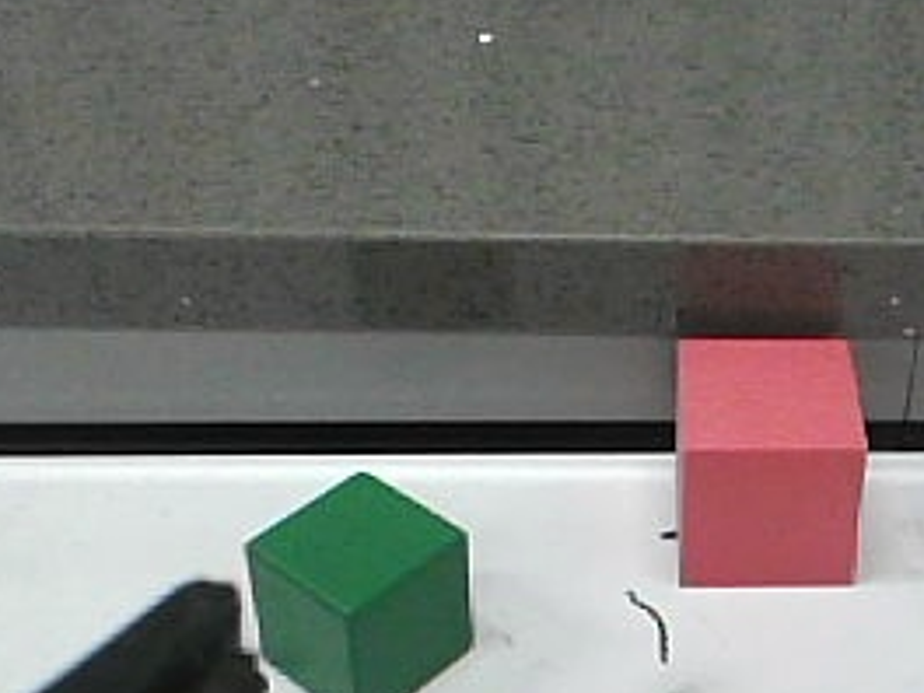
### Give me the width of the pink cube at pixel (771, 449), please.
5.8 cm.

